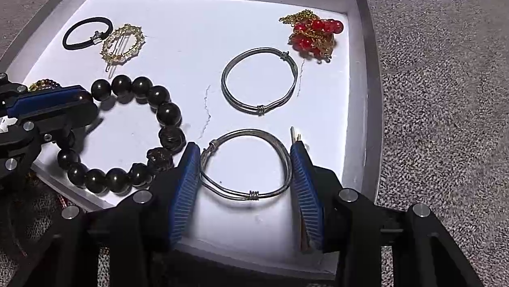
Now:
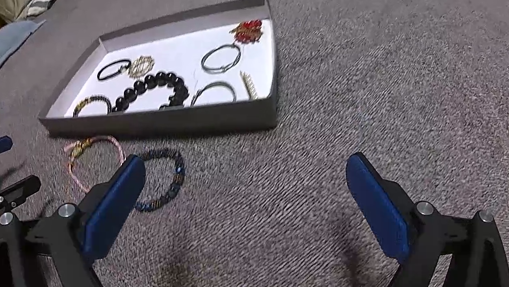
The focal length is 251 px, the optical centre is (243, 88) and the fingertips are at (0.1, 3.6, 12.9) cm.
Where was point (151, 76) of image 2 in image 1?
[125, 80]
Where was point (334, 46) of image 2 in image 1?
[440, 119]
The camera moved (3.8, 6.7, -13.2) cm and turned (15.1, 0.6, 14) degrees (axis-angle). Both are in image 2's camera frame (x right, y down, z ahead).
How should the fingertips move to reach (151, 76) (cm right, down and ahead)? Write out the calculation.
Same point in image 1: (125, 80)
Lens distortion: small
With the camera's turn undone = (125, 80) rotated by (-15.1, -0.6, -14) degrees = (127, 178)
Shift in y = 178 − 76 = 102 px
Pixels from centre = 178 − 88 = 90 px
Depth = (focal length × move down − pixels from centre × move ahead) ÷ shift = (251 × 6.7 − 90 × (-13.2)) ÷ 102 = (1681.7 − (-1188)) ÷ 102 = 2869.7 ÷ 102 = 28.1 cm
Right of the camera ≈ -10.7 cm
Down from the camera ≈ -1.4 cm
Offset = (right, down, depth) − fingertips = (-10.7, -1.4, 28.1) − (0.1, 3.6, 12.9) = (-10.8, -5.0, 15.2) cm
Is that point where the fingertips would close? no
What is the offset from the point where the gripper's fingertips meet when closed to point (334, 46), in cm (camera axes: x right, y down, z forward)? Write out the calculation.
Same point in image 1: (440, 119)
Lens distortion: too large to triangulate
Depth ≈ 26.5 cm
Right of the camera ≈ 10.3 cm
Down from the camera ≈ -4.7 cm
Offset = (right, down, depth) − fingertips = (10.3, -4.7, 26.5) − (0.1, 3.6, 12.9) = (10.2, -8.3, 13.6) cm
Is that point where the fingertips would close? no
